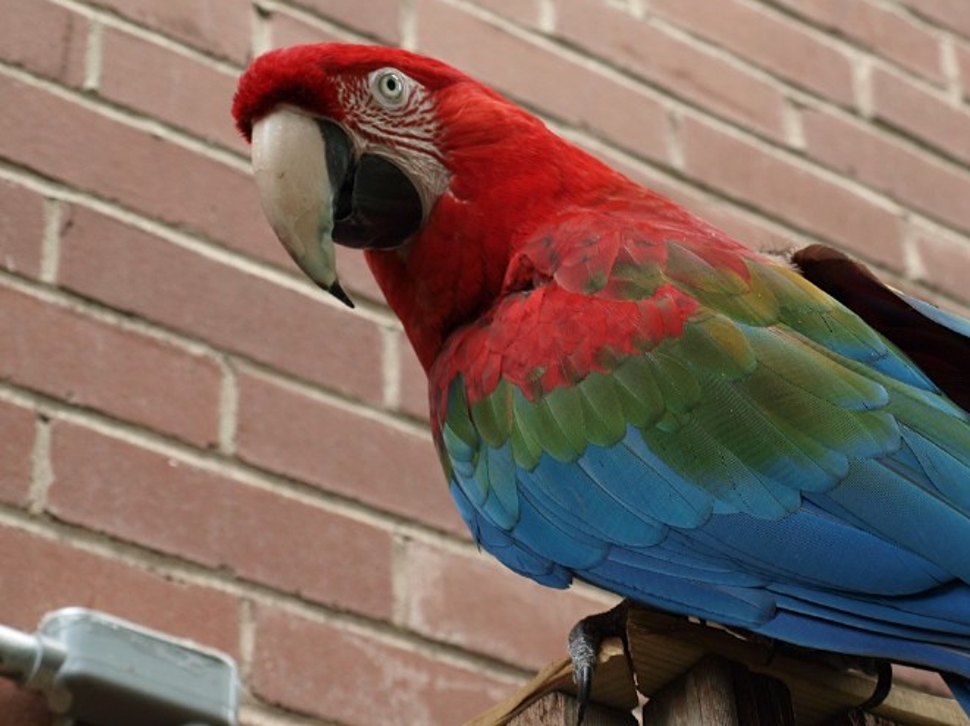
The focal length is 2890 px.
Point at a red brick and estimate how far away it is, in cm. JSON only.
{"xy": [217, 522], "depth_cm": 153.2}
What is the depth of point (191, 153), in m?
1.643
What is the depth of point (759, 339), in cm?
134.2
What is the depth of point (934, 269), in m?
1.942
